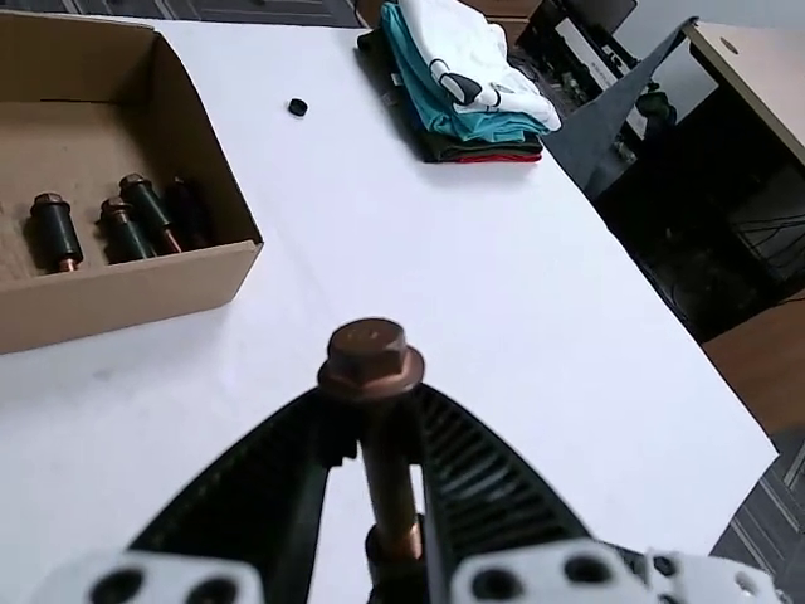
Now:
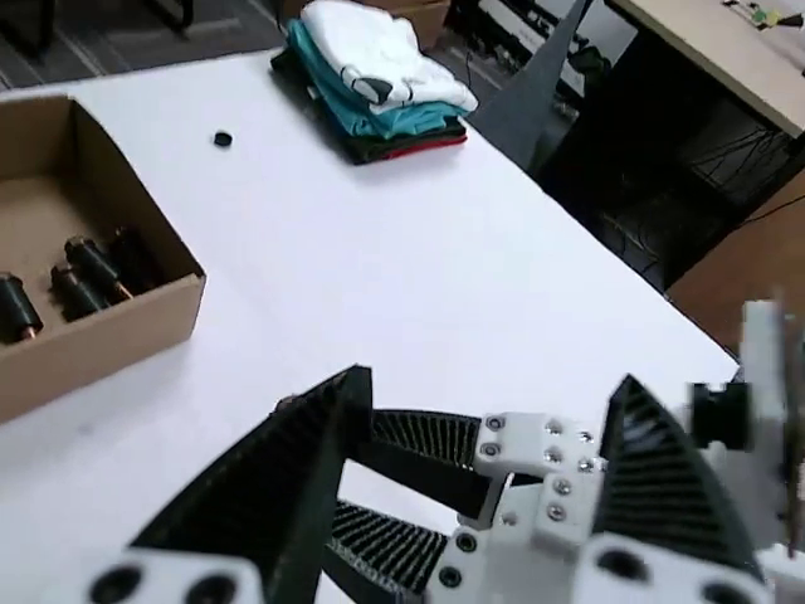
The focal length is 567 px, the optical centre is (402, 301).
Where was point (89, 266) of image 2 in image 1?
[142, 207]
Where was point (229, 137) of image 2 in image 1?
[304, 107]
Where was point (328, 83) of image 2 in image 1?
[414, 73]
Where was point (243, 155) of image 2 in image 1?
[315, 127]
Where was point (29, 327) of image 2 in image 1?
[69, 258]
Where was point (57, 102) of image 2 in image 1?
[140, 33]
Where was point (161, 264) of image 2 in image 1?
[214, 219]
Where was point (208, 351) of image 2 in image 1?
[244, 321]
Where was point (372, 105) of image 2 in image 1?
[457, 103]
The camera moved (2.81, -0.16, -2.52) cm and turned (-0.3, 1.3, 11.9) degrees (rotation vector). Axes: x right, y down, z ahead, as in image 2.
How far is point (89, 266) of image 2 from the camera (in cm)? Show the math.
Match in image 1: (142, 207)
Lens distortion: small
With the camera's turn undone = (142, 207) rotated by (0.3, -1.3, -11.9) degrees = (112, 261)
Disparity in x = 112 - 89 = 23 px
Pixels from centre = 112 - 402 = -290 px
Depth = (focal length · move right - pixels from centre · move ahead) / disparity = (567 · 2.81 - (-290) · (-2.52)) / 23 = (1593.27 - 730.8) / 23 = 862.47 / 23 = 37.5 cm
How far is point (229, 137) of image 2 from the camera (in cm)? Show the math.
Match in image 1: (304, 107)
Lens distortion: small
With the camera's turn undone = (304, 107) rotated by (0.3, -1.3, -11.9) degrees = (252, 129)
Disparity in x = 252 - 229 = 23 px
Pixels from centre = 252 - 402 = -150 px
Depth = (focal length · move right - pixels from centre · move ahead) / disparity = (567 · 2.81 - (-150) · (-2.52)) / 23 = (1593.27 - 378) / 23 = 1215.27 / 23 = 52.8 cm
